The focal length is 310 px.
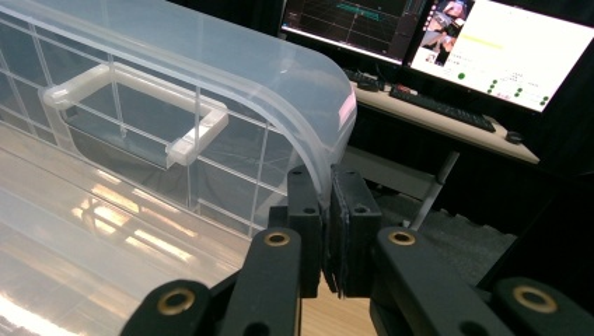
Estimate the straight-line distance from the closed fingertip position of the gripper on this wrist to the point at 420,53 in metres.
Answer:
1.471

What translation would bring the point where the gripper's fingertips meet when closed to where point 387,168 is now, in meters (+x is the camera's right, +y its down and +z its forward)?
(0.472, -0.003, 1.498)

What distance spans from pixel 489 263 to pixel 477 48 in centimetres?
117.7

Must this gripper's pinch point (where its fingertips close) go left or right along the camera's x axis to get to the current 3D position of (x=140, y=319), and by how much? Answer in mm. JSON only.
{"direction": "left", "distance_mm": 34}

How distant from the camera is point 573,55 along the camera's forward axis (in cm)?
122.2

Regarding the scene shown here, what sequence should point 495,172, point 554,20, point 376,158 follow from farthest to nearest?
point 495,172, point 376,158, point 554,20

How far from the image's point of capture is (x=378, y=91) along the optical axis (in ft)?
4.214

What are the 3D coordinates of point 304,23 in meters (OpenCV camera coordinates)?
(0.040, -0.694, 1.452)

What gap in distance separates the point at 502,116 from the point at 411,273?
1.867 m

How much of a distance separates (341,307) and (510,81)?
1.393 m

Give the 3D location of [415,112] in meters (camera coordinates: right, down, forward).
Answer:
(0.443, -0.206, 1.131)

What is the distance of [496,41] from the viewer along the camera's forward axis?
1.272 meters

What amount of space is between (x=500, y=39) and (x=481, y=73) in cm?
14.4

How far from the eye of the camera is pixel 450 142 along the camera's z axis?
3.265 ft

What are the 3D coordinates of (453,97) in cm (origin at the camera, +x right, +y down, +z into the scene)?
(75.5, -34.1, 145.9)

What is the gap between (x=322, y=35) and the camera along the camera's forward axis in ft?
4.775

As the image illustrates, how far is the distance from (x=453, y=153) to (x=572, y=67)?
551mm

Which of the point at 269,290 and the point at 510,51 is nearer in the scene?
the point at 269,290

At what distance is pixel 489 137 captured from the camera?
1.085 m

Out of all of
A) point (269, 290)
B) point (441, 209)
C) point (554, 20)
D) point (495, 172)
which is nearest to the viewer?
point (269, 290)

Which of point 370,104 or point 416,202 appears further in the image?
point 416,202

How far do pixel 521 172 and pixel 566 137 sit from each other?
1051 mm

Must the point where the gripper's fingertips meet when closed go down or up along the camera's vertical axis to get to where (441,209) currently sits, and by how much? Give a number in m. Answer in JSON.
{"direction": "down", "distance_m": 0.271}

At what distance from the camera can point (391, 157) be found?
1.916 meters

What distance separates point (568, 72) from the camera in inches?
49.16

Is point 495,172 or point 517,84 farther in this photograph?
point 495,172

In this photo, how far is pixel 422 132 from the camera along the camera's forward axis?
0.993 meters
